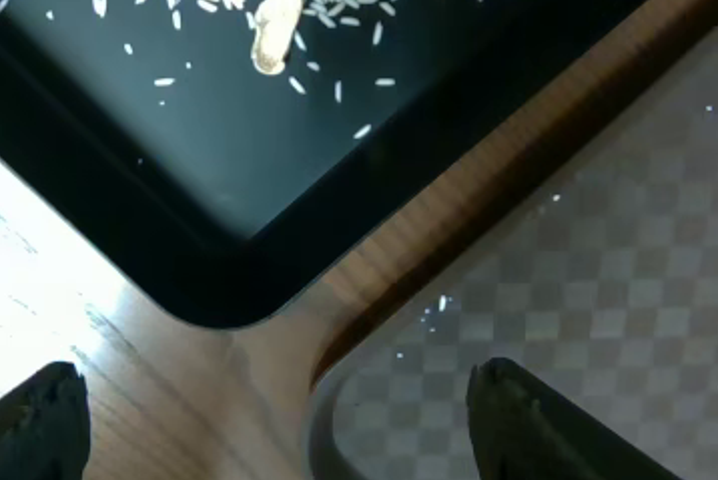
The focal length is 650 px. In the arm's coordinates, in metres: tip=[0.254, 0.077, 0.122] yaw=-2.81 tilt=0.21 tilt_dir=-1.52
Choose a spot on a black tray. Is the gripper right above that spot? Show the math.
Black tray: at (221, 189)
Where the gripper would land: (249, 165)
Error right in the image ≈ -0.009 m
Error up in the image ≈ -0.008 m
Image right, in the arm's axes = (cos(yaw), sin(yaw)) = (cos(-2.81), sin(-2.81)) = (-0.946, -0.326)
Image up, in the arm's axes = (-sin(yaw), cos(yaw)) = (0.326, -0.946)
Move = error right × image right + error up × image up = -0.009 × (-0.946, -0.326) + (-0.008) × (0.326, -0.946) = (0.006, 0.011) m
Goal = tip + move = (0.254, 0.077) + (0.006, 0.011) = (0.260, 0.088) m
Distance to move = √(0.006² + 0.011²) = 0.013 m
Lined up (within 0.02 m)? 0.013 < 0.02, so yes
